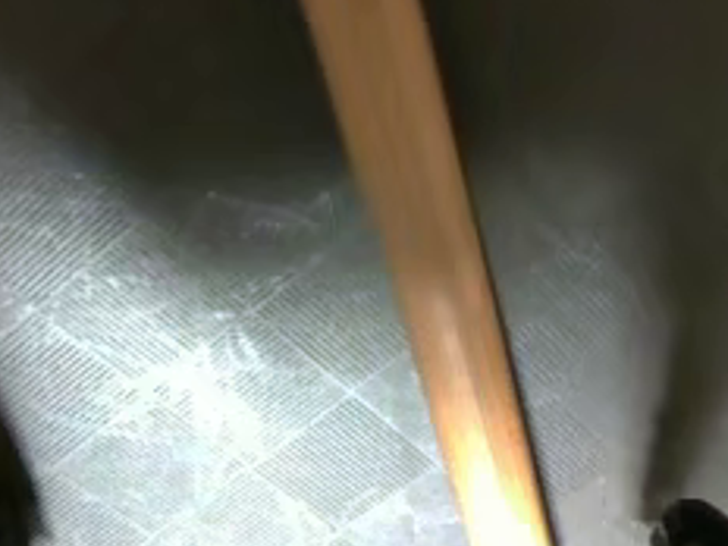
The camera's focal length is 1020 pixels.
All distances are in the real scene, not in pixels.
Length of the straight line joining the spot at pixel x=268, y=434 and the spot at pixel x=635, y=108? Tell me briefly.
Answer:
Roughly 1.7 inches.
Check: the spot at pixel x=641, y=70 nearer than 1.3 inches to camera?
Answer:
Nope
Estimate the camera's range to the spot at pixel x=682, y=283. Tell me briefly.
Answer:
Estimated at 3.4 inches.
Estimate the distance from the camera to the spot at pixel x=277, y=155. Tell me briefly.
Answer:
Close to 3.0 inches.
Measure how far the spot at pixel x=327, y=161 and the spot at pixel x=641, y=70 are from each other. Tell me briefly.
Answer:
Approximately 1.0 inches.
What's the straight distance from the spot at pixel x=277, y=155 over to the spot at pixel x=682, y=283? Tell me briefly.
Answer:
About 1.4 inches apart.
